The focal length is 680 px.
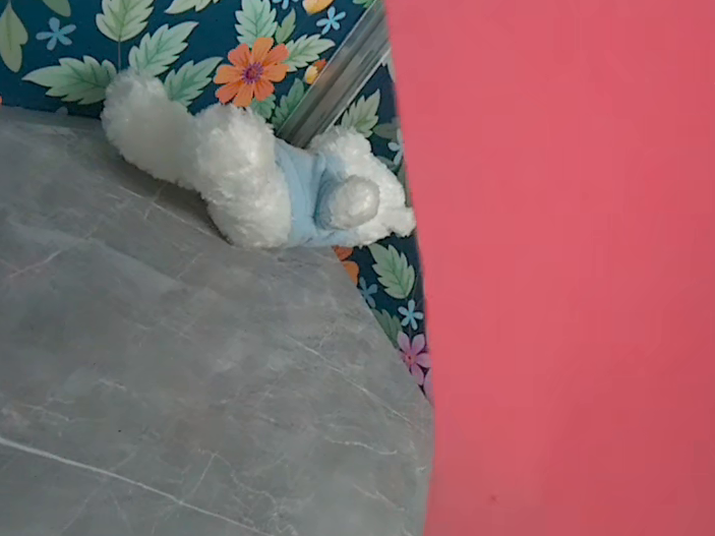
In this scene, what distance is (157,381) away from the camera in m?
0.54

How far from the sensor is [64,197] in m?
0.60

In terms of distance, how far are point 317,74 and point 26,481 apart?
1.755 feet

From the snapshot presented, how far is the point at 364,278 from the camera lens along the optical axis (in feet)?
2.88

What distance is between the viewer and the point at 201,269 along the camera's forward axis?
2.142 feet

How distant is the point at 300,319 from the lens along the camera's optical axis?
69.1 centimetres

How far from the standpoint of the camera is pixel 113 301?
56.7cm

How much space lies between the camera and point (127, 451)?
49.3 centimetres

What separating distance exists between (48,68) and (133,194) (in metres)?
0.12

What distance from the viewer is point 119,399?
1.692ft

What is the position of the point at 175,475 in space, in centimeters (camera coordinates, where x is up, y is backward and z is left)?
(-13.9, -50.3, 12.4)

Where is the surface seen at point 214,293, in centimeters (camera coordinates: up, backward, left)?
(-2.5, -64.2, 12.1)

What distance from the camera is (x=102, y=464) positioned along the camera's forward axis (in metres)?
0.48

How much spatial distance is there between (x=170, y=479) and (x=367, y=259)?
42.7 cm

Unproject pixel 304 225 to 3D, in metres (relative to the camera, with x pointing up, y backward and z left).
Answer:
(0.035, -0.669, 0.044)
